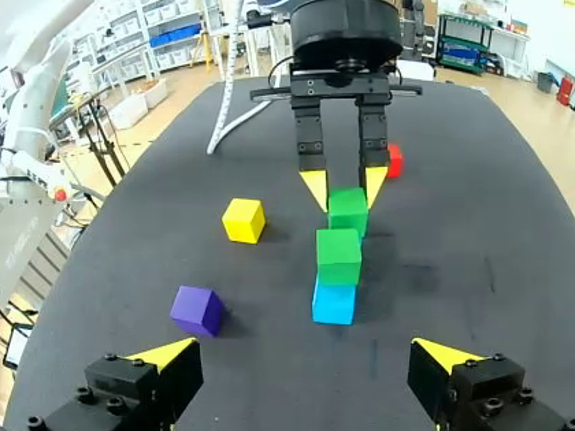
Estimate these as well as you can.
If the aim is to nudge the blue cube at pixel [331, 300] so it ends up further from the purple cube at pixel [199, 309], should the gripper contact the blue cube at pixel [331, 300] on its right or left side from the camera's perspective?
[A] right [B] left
[B] left
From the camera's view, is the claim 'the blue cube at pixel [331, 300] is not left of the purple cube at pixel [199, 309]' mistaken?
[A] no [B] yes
[A] no
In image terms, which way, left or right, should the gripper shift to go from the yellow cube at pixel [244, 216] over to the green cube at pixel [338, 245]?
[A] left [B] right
[B] right
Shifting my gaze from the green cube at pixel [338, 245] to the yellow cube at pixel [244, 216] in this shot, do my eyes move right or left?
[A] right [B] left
[B] left
